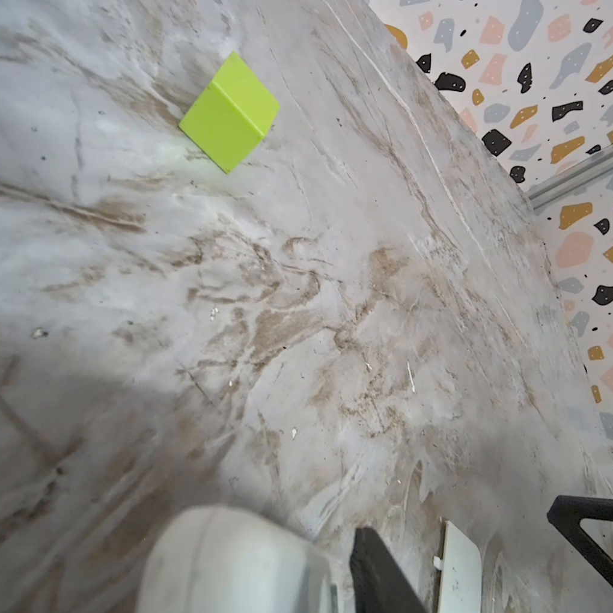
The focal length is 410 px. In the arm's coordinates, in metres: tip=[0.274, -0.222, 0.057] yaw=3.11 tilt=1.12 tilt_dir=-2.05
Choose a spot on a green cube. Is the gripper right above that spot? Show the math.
Green cube: at (228, 121)
Spot straight below the gripper: (173, 558)
Error right in the picture ~ -0.009 m (measured parallel to the ground, though from here the point appears right of the landing spot)
Error up in the picture ~ 0.156 m
Picture right, in the arm's axes = (cos(yaw), sin(yaw)) = (cos(3.11), sin(3.11)) = (-1.000, 0.032)
Picture up, in the arm's axes = (-sin(yaw), cos(yaw)) = (-0.032, -1.000)
Move = error right * picture right + error up * picture up = -0.009 * (-1.000, 0.032) + 0.156 * (-0.032, -1.000) = (0.004, -0.156) m
Target = tip + move = (0.274, -0.222) + (0.004, -0.156) = (0.278, -0.378) m
Length of the move = sqrt(0.004**2 + (-0.156)**2) = 0.156 m
Lined up (within 0.02 m)? 0.156 >= 0.02, so no
